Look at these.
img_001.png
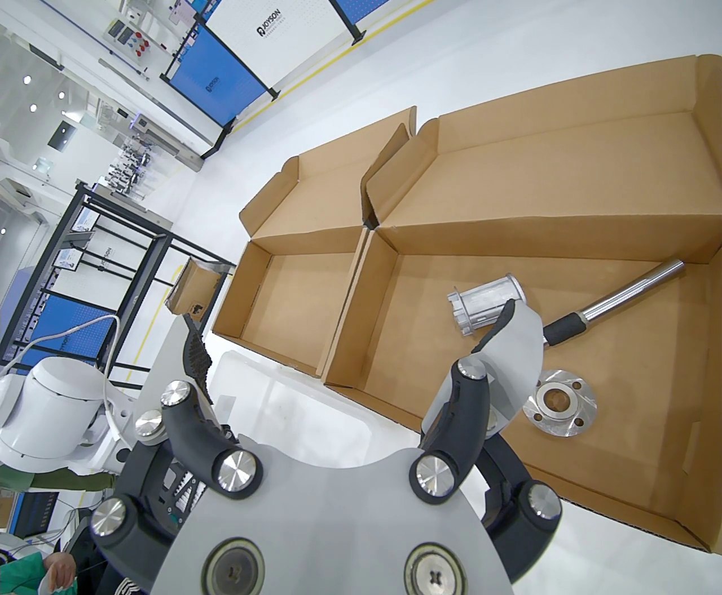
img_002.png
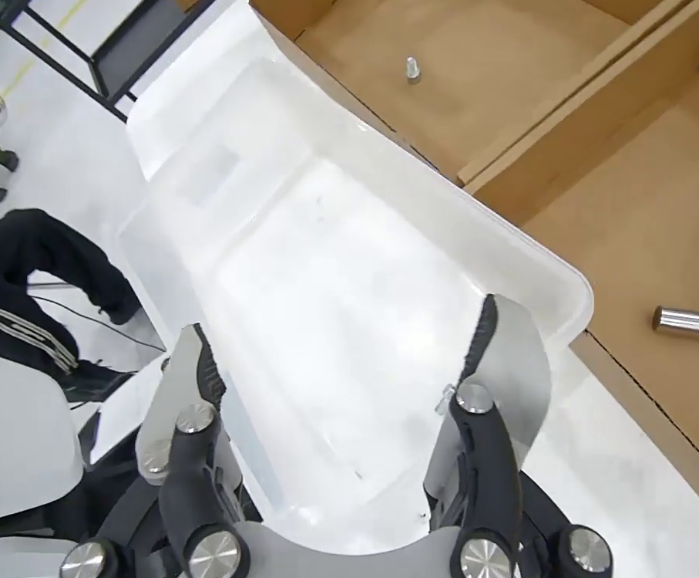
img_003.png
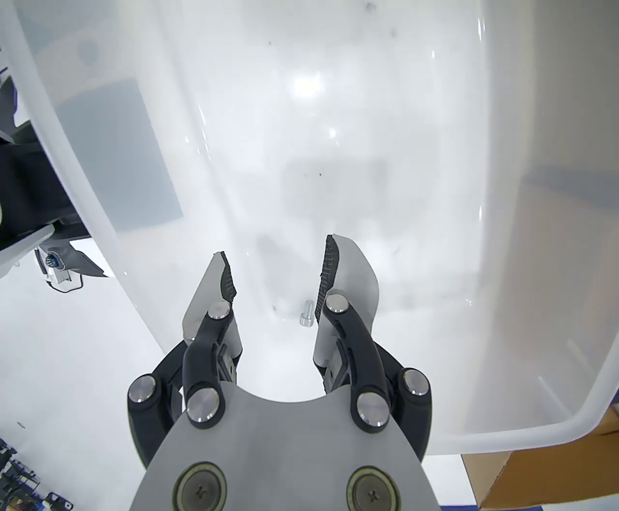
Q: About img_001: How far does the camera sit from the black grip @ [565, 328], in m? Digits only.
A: 0.23
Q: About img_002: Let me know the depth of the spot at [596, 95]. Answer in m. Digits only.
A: 0.21
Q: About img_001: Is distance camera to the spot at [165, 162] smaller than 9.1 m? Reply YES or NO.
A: YES.
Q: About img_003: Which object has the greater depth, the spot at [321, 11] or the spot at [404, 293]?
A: spot at [404, 293]
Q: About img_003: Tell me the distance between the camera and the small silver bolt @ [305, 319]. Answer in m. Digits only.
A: 0.21
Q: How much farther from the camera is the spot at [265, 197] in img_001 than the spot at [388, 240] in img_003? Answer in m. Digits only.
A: 0.45
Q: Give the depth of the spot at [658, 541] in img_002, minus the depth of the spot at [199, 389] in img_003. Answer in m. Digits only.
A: 0.12
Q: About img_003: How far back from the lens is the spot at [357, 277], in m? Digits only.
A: 0.10
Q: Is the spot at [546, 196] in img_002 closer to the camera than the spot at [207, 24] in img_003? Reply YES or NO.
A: NO.
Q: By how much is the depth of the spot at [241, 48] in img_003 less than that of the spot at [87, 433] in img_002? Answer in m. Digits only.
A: 0.75
